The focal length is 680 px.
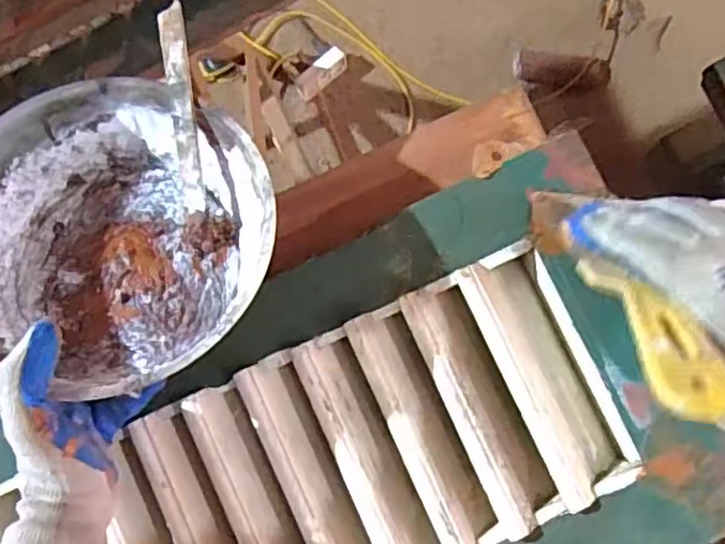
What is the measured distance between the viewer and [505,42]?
1.331 m

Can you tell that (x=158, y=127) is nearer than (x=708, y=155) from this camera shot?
Yes

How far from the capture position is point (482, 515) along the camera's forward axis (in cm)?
45.8

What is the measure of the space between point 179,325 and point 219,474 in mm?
102

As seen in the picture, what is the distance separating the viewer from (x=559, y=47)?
4.392 feet

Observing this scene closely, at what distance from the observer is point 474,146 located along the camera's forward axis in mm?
524

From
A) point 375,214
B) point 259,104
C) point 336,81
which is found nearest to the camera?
point 375,214

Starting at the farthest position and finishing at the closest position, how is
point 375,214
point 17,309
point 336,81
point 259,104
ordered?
1. point 336,81
2. point 259,104
3. point 375,214
4. point 17,309

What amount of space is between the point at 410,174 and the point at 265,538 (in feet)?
0.918

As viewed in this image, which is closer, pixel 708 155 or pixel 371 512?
pixel 371 512

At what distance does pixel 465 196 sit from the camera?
48.6cm

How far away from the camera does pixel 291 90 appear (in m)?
1.299

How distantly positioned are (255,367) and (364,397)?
7.8 cm

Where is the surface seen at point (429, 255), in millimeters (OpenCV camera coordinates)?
(45, -10, 477)

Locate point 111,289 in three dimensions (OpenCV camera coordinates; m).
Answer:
(-0.171, 0.012, 0.451)

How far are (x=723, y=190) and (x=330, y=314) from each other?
0.922m

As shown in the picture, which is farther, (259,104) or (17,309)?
(259,104)

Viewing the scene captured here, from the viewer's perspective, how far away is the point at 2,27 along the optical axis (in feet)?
1.751

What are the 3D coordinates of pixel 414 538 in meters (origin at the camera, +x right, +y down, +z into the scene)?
(0.034, 0.180, 0.459)

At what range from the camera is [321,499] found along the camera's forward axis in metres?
0.450

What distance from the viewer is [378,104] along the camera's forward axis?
132.0cm

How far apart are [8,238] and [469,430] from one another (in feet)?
1.113

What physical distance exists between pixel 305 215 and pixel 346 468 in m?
0.184
